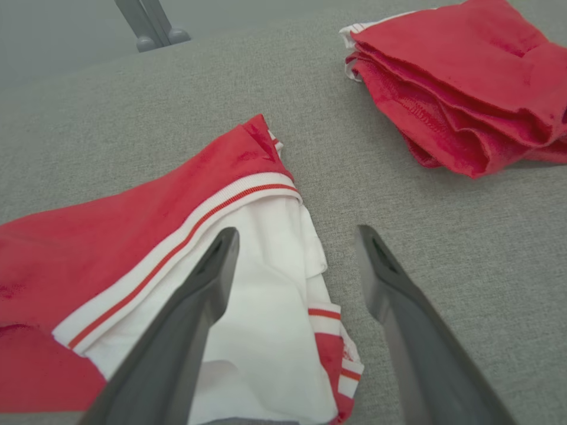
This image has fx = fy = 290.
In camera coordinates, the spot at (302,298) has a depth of 0.147 meters.
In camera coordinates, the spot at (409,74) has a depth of 0.175 meters.
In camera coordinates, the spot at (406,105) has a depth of 0.179 meters.
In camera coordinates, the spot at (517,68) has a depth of 0.172 meters.
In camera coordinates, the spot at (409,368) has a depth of 0.064 meters.
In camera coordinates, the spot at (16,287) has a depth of 0.164 meters.
